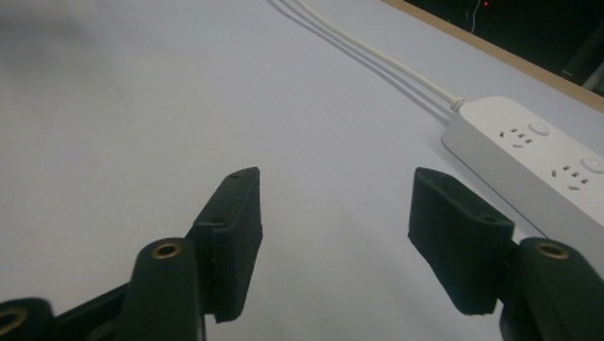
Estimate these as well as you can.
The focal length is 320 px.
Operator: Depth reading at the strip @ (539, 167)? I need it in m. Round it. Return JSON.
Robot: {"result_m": 0.21}
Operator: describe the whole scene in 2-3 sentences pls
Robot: The view looks out past two dark gripper fingers, held apart, over a mostly bare white surface. A white power strip sits at the right with its cord running up toward the top of the frame. Past the tan edge of the table at the top right it's dark, with a small red light showing.
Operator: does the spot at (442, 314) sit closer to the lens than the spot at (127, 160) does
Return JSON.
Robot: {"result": true}
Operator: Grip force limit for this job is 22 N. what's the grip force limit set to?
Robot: The grip force limit is 22 N.
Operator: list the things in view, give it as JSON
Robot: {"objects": ["black gripper fingers", "white power strip", "white cord", "white tabletop", "tan table edge"]}
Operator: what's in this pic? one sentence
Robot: An open black two-finger gripper is over a white tabletop, with a white power strip and its cord off to the right.
